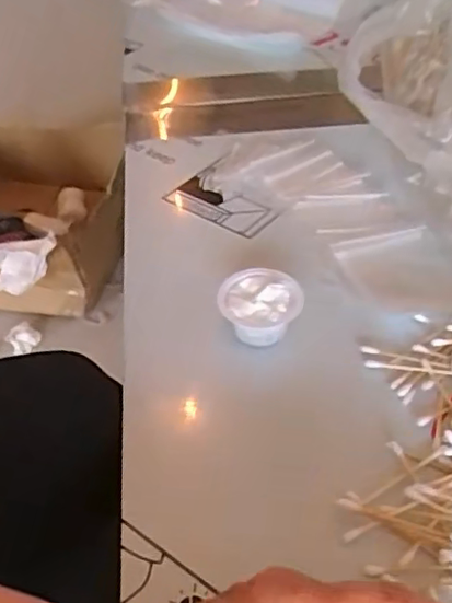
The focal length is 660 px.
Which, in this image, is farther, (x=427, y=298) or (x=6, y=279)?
(x=6, y=279)

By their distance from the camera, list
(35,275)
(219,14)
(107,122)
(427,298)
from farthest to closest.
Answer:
(107,122) → (35,275) → (219,14) → (427,298)

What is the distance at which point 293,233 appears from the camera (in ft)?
1.677

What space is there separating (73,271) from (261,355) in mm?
665

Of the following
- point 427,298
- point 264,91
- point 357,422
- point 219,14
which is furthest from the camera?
point 219,14

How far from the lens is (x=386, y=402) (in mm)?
394

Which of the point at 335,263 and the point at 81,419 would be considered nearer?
the point at 81,419

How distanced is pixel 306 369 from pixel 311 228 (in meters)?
0.136

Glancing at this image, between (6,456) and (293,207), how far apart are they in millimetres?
279

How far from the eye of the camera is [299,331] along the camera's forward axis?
0.439 m

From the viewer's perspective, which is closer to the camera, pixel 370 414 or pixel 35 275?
pixel 370 414

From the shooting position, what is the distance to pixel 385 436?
1.246ft

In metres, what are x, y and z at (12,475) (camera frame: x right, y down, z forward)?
(-0.128, 0.105, 0.406)

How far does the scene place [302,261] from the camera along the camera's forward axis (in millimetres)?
481

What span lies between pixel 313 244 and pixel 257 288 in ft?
0.281

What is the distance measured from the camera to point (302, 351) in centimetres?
42.9

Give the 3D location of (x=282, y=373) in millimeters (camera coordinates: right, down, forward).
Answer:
(36, 46, 421)

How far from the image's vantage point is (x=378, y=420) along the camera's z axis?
0.386 m

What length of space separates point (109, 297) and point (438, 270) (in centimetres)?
77.9

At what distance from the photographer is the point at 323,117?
2.136 ft

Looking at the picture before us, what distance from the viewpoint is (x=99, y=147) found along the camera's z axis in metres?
1.206

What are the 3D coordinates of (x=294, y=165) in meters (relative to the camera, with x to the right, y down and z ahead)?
(0.059, -0.115, 0.563)

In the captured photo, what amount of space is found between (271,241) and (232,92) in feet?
0.818
